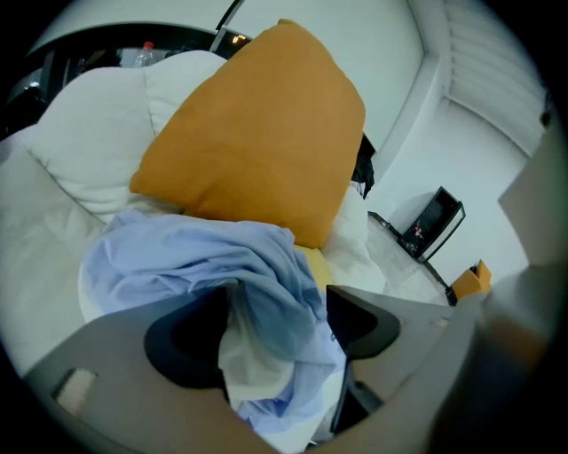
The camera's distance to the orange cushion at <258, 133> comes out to 15.4 centimeters.
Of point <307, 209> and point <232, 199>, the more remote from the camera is point <307, 209>.
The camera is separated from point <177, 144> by 11.9 centimeters.
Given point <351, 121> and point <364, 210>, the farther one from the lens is point <364, 210>.
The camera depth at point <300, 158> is 19.7 centimeters.
